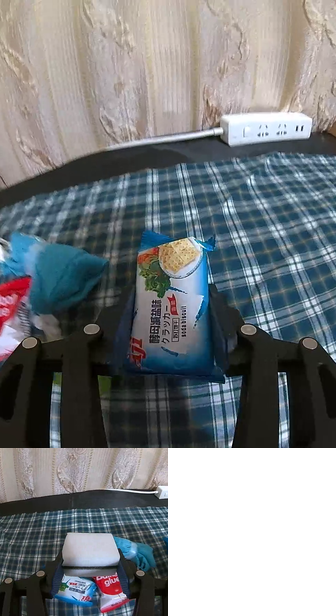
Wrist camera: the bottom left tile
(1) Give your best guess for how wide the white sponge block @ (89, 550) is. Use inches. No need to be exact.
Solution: about 2 inches
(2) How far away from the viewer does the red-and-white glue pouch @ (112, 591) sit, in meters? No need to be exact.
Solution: about 0.14 meters
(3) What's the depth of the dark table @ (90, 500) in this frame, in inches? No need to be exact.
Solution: about 14 inches
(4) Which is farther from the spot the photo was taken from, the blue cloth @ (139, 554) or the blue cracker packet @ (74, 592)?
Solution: the blue cloth
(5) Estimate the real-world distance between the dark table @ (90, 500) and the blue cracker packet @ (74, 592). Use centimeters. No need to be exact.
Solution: about 26 centimeters
